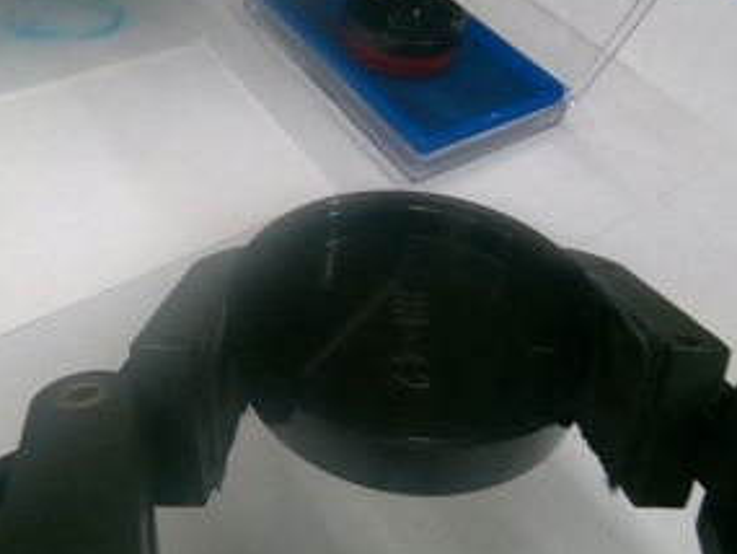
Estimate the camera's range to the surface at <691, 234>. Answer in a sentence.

The distance from the camera to the surface at <691, 234> is 22.6 centimeters.

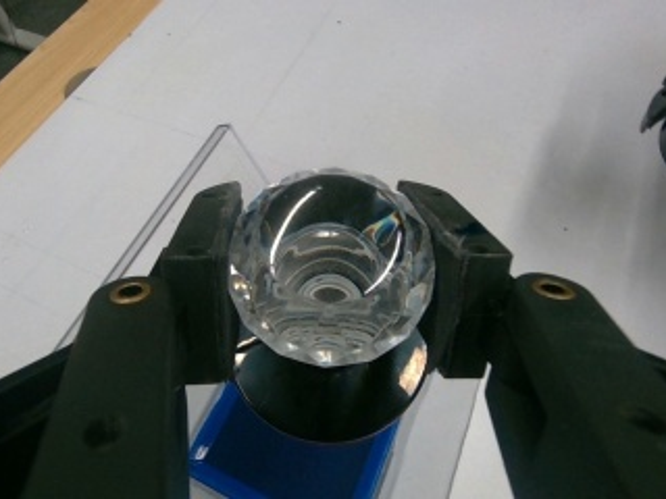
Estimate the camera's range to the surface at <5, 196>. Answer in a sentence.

The distance from the camera to the surface at <5, 196> is 28.9 centimeters.

